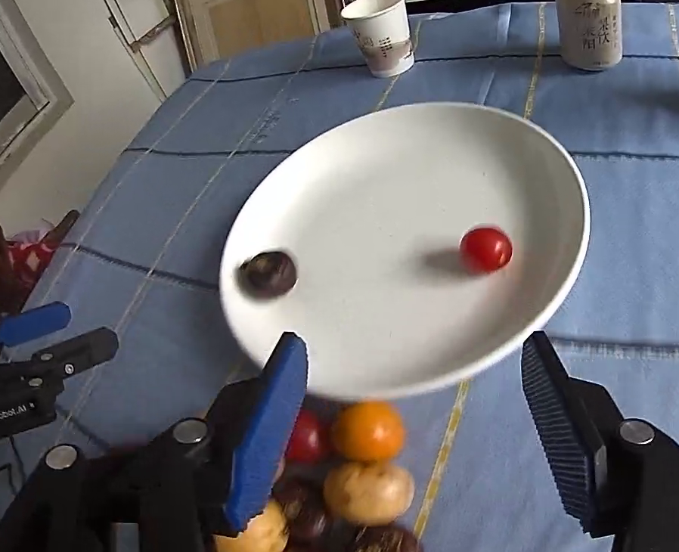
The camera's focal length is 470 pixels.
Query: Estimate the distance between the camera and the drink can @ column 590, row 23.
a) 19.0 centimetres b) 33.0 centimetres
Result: b)
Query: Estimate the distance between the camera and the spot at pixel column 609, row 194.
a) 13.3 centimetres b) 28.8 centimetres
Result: b)
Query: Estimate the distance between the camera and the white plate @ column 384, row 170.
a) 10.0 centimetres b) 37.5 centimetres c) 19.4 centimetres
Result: b)
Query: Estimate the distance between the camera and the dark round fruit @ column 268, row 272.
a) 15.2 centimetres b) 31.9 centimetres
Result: b)
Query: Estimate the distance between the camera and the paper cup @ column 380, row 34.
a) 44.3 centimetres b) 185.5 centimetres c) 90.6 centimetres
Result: a)
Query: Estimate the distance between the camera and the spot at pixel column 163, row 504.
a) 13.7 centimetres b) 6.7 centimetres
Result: b)
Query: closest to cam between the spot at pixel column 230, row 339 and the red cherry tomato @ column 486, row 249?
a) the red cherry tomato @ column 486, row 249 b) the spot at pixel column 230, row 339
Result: a)
